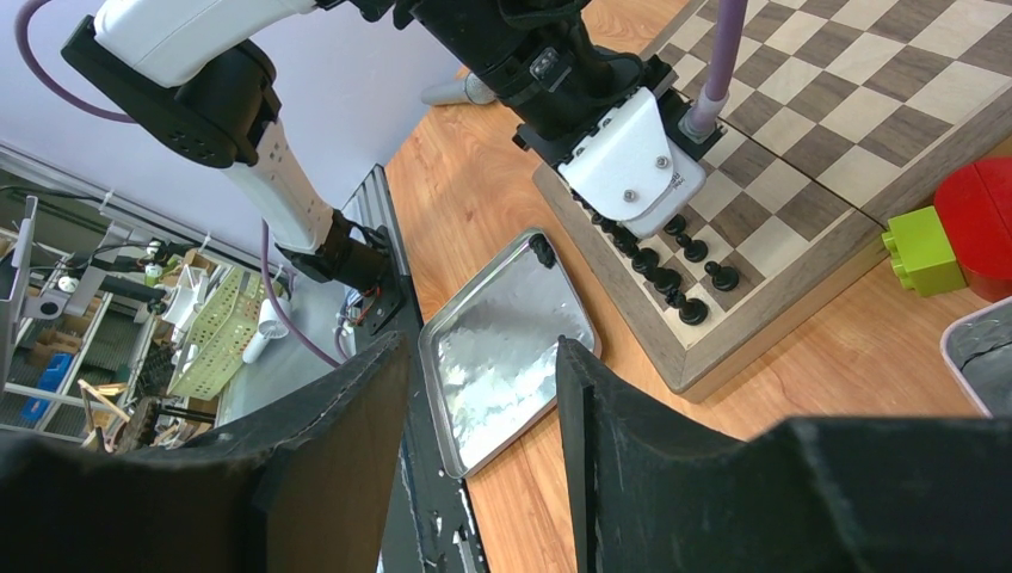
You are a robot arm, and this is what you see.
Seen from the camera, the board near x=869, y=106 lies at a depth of 29.4 cm.
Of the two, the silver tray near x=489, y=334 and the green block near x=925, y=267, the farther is the silver tray.
